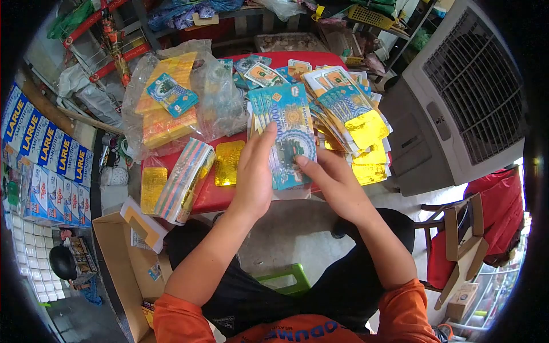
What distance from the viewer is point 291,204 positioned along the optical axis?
0.790m

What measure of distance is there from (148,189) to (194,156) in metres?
0.142

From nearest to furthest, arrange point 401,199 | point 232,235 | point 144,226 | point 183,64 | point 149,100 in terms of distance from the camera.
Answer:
1. point 232,235
2. point 149,100
3. point 183,64
4. point 144,226
5. point 401,199

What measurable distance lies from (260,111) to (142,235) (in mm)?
592

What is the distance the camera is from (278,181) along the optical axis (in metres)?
0.254

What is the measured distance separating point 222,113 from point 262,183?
8.20 inches

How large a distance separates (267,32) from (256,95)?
1107 mm

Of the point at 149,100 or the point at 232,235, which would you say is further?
the point at 149,100

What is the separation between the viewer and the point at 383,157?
342 mm

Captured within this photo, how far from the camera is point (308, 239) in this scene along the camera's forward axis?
0.777 meters

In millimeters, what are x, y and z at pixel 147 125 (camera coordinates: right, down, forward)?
(-257, -100, 301)

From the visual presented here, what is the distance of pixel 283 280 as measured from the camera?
71.6cm

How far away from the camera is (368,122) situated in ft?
1.047

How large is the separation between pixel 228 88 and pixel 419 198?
1.268m

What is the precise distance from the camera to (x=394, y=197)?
2.769 feet

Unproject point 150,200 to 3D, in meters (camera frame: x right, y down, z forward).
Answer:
(-0.248, 0.058, 0.307)

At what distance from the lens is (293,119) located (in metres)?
0.236

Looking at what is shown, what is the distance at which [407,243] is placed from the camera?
33.5 cm

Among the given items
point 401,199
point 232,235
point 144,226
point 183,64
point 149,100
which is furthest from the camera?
point 401,199

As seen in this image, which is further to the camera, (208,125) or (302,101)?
(208,125)

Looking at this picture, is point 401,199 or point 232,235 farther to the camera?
point 401,199

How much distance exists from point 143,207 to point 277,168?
0.297m

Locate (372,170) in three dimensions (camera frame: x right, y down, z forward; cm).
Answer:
(23.2, -0.3, 34.4)
